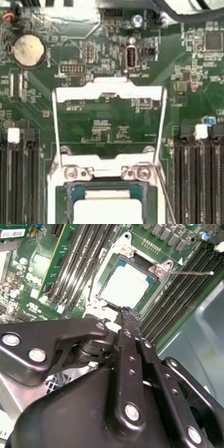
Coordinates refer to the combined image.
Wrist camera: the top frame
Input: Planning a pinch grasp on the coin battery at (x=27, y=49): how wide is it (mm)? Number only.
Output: 22
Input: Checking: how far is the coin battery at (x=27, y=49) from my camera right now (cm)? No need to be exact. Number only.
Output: 24
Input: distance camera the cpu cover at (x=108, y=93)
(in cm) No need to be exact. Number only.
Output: 25
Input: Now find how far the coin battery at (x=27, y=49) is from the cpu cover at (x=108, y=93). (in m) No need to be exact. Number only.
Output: 0.06
